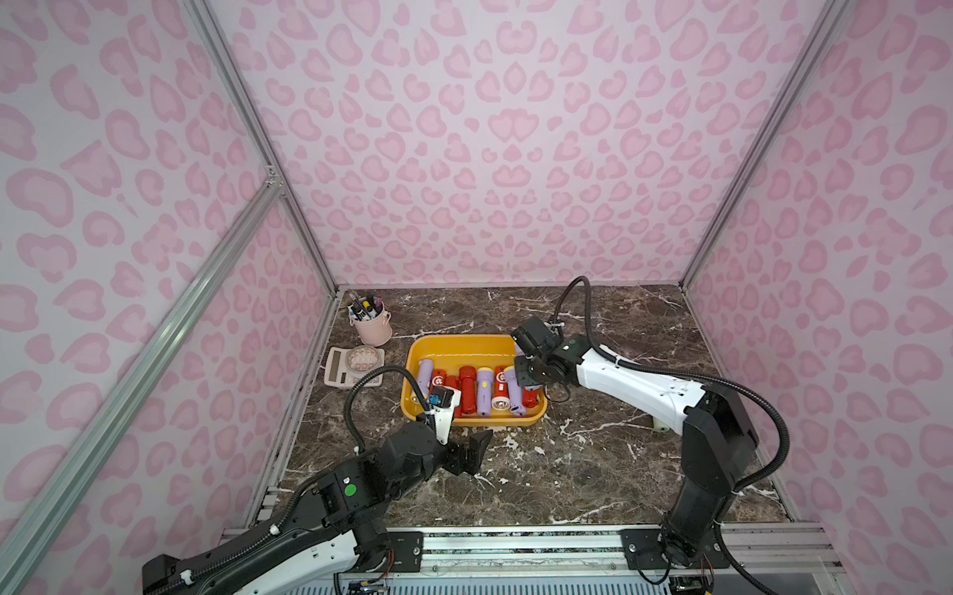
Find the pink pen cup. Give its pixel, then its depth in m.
(374, 331), 1.055 m
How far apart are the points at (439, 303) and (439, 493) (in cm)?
57.1
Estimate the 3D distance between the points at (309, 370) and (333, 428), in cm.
23.5
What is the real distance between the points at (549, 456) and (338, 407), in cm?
54.7
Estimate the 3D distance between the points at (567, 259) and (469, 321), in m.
0.372
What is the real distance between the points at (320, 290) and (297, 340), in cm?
20.2
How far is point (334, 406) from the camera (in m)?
0.962
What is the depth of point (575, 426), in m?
0.924
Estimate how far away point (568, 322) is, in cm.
113.5
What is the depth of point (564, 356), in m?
0.612
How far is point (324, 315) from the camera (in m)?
1.224
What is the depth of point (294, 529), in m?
0.477
